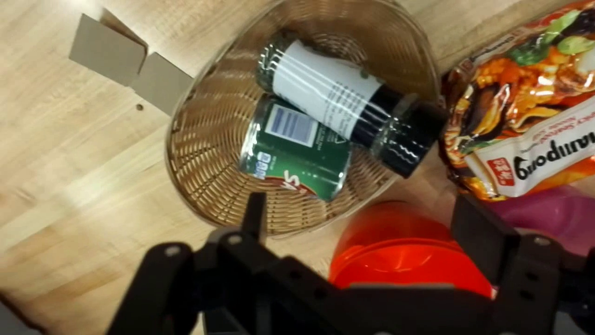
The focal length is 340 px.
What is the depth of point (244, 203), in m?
0.31
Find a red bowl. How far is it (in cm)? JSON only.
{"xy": [404, 260], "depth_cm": 37.3}
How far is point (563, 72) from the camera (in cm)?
22.5
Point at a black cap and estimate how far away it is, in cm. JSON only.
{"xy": [412, 135], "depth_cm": 20.0}
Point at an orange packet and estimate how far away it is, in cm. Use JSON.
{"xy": [525, 106], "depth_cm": 23.5}
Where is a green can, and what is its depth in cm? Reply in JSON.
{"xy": [298, 151], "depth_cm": 23.5}
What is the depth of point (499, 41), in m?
0.24
